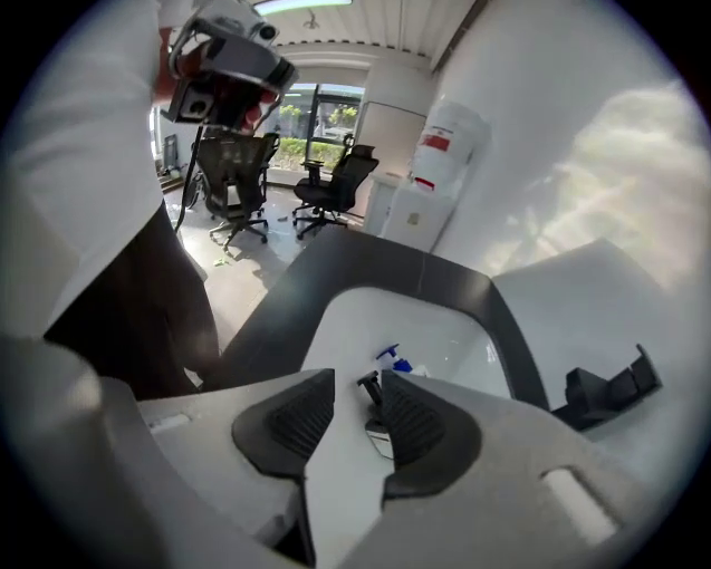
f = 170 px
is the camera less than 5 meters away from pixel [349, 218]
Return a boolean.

True

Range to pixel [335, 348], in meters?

0.211 meters

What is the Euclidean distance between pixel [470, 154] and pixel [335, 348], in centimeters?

101.2 centimeters

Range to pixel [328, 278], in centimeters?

26.9 centimeters

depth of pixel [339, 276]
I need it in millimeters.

279 millimeters

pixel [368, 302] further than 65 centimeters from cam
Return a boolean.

False

